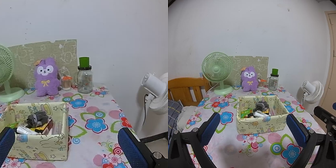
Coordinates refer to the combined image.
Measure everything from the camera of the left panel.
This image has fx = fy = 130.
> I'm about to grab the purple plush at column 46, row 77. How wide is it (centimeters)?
approx. 12.3 cm
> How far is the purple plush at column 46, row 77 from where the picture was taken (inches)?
approx. 25.9 in
